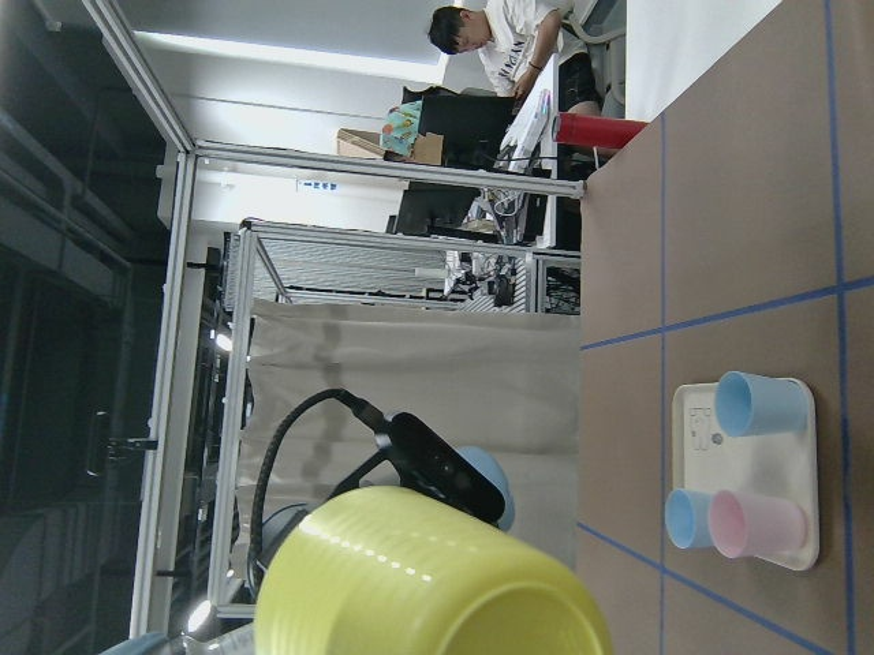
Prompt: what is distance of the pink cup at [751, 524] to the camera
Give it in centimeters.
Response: Somewhere near 69.6 cm.

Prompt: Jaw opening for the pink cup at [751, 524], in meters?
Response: Around 0.066 m, I'd say.

